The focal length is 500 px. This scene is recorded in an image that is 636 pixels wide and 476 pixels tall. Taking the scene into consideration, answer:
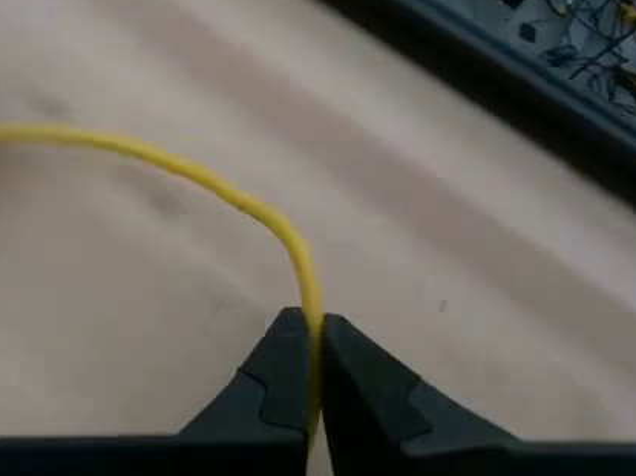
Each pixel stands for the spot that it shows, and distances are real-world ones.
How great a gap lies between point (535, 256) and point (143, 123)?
0.449 ft

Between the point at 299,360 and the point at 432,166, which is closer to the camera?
the point at 299,360

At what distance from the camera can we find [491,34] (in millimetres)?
212

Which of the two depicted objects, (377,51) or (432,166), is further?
(377,51)

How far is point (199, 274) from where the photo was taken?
0.421 feet

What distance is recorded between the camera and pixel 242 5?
0.646 ft

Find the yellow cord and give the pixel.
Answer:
(143,156)

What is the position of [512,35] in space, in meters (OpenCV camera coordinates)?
(0.699, -0.734, 1.885)

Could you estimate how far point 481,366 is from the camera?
145 millimetres

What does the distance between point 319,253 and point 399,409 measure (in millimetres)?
83

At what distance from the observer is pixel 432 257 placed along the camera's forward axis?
160mm

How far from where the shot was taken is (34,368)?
0.102 m

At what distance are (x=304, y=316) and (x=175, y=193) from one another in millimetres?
59

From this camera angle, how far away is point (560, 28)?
6.648 feet

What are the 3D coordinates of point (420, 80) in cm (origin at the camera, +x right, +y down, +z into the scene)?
(4.1, -6.5, 21.0)

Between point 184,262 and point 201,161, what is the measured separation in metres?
0.036

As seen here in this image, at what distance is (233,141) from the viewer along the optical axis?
0.515 feet

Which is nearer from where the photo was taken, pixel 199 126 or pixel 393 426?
pixel 393 426
